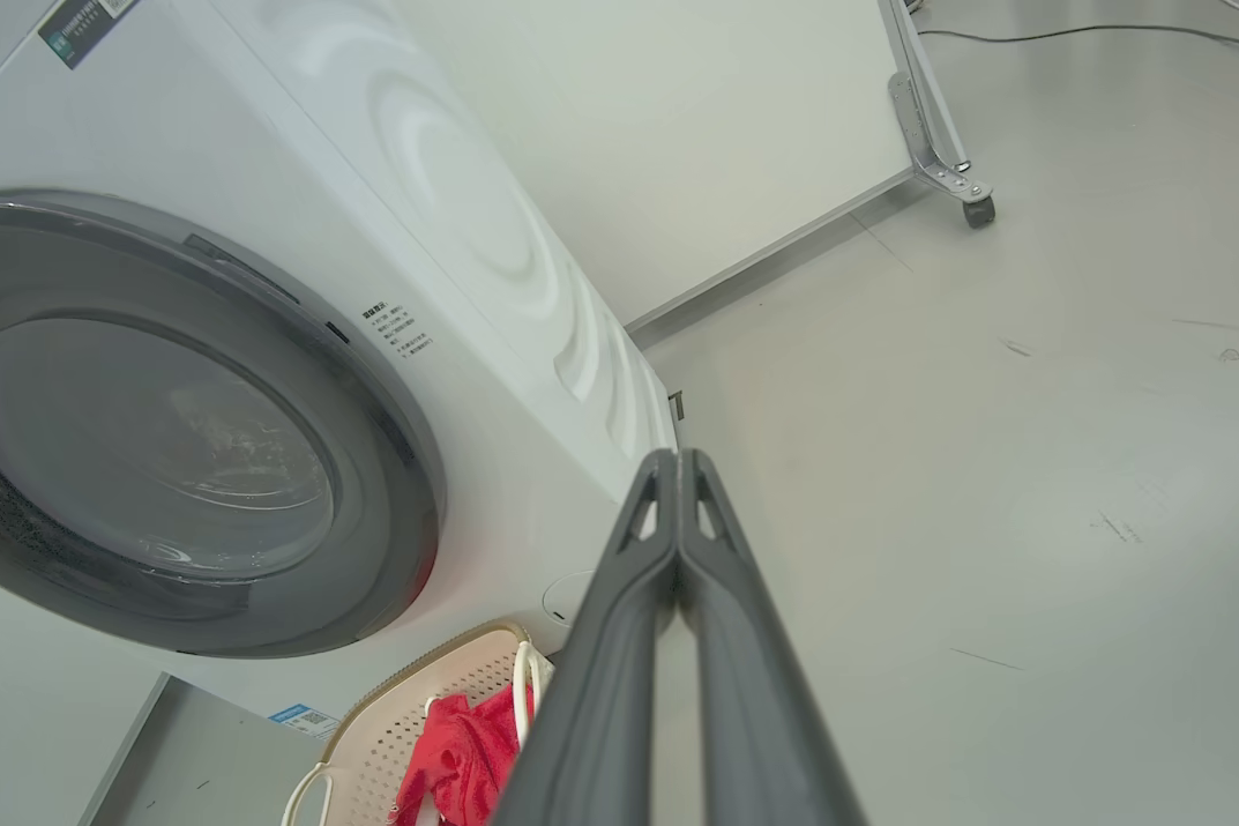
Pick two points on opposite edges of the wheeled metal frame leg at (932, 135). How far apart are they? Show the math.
Real size ≈ 28.4 cm
Endpoints: (890, 44), (975, 228)
Apparent size = √((975 - 890)² + (228 - 44)²) = 203 px
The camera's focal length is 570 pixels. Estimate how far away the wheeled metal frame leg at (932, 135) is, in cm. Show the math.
Depth = focal length · real size / apparent size = 570 · 28.4 / 203 = 79.7 cm
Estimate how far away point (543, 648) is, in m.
0.651
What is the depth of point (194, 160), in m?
0.335
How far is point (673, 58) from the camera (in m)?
0.771
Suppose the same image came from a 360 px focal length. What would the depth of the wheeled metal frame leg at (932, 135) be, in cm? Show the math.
Depth = focal length · real size / apparent size = 360 · 28.4 / 203 = 50.4 cm
